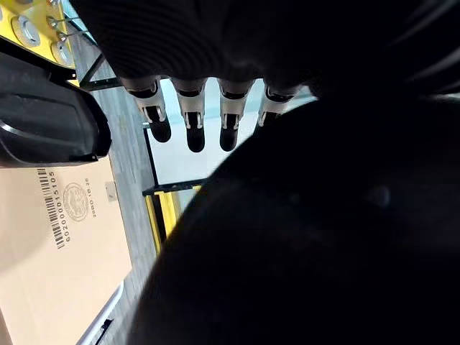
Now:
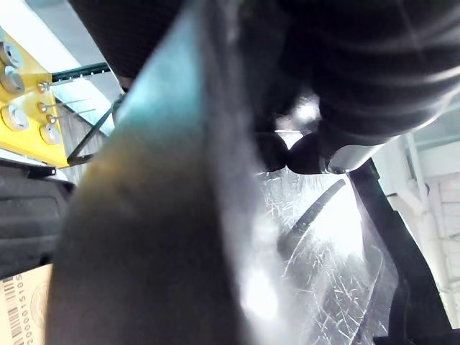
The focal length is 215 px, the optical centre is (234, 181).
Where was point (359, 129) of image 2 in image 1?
moved
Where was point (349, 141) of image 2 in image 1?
moved
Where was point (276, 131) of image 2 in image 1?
moved
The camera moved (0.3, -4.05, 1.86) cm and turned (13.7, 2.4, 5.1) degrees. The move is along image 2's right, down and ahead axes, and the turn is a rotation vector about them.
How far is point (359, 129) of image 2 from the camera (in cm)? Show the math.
Same point in image 1: it moved, so can't triangulate
Depth by eye ≈ 7.9 cm
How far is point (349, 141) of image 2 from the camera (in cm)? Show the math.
Same point in image 1: it moved, so can't triangulate
Depth by eye ≈ 8.2 cm
